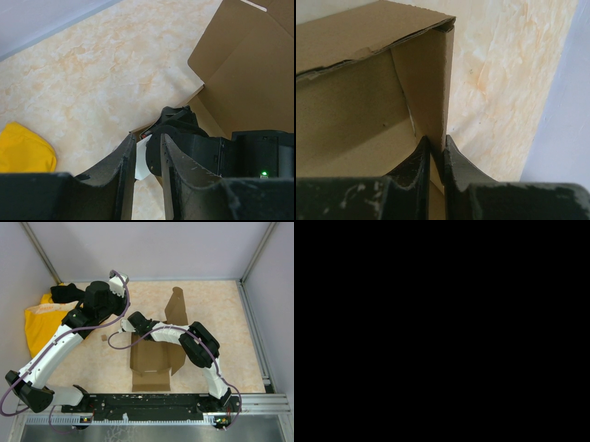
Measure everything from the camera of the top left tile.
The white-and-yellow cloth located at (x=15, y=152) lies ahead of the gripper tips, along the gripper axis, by 5 in.
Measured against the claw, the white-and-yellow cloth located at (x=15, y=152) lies left.
